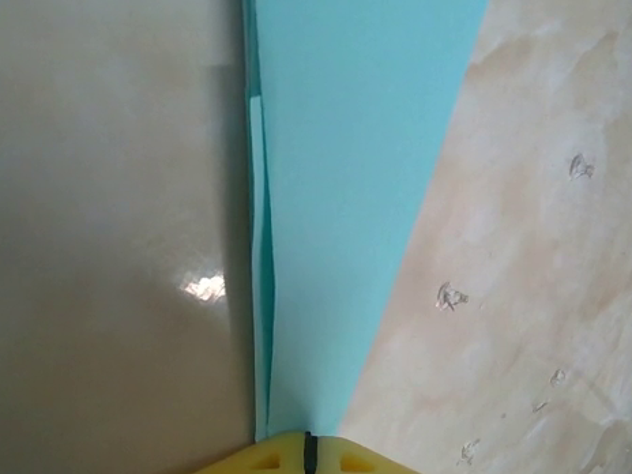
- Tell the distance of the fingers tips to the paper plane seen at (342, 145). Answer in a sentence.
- The paper plane seen at (342, 145) lies roughly 0.055 m from the fingertips.
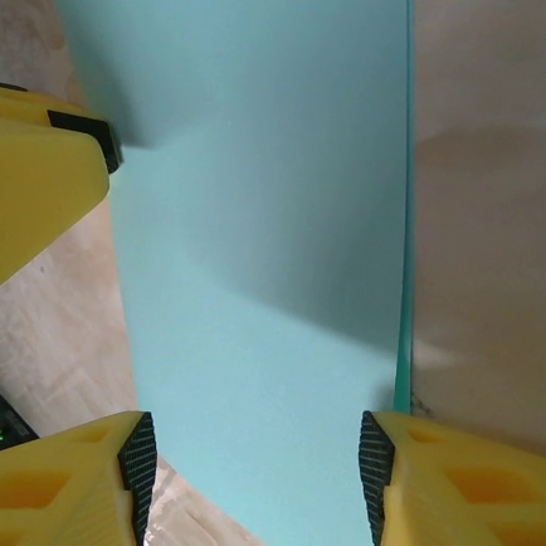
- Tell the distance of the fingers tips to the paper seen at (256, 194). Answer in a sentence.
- The paper seen at (256, 194) lies roughly 0.048 m from the fingertips.
